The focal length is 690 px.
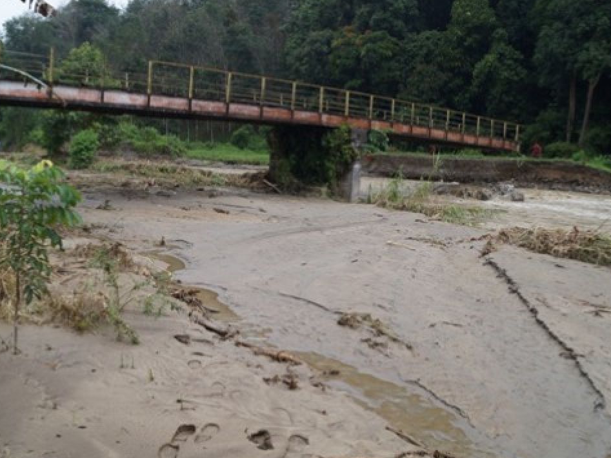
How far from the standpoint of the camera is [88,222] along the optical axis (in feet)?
46.1

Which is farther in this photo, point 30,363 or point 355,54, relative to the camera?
point 355,54

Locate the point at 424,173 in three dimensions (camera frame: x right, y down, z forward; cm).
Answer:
(641, -301, 3715)

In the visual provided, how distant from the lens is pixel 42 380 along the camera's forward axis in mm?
4931

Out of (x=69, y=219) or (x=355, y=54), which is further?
(x=355, y=54)

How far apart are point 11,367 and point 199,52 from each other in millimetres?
65260

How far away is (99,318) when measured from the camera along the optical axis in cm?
612

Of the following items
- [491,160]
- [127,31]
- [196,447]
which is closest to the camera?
[196,447]

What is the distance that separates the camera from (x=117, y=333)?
237 inches

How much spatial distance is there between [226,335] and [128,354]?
4.20 ft

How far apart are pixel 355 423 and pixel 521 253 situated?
866cm

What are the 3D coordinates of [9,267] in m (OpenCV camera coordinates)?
(-2.64, 0.34, 6.19)

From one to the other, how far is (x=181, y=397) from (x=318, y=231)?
9855 mm

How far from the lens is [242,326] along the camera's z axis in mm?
7422

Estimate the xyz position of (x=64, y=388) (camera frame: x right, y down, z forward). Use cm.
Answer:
(-170, 112, 487)

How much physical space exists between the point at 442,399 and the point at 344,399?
3.27 feet

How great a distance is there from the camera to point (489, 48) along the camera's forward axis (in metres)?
52.0

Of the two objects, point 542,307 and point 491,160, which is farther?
point 491,160

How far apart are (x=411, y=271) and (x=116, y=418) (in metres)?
6.67

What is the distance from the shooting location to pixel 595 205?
1079 inches

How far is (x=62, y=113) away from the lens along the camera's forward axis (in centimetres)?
3440

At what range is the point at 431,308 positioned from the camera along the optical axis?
871cm

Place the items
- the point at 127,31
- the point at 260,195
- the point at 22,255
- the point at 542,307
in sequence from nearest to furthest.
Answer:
the point at 22,255, the point at 542,307, the point at 260,195, the point at 127,31
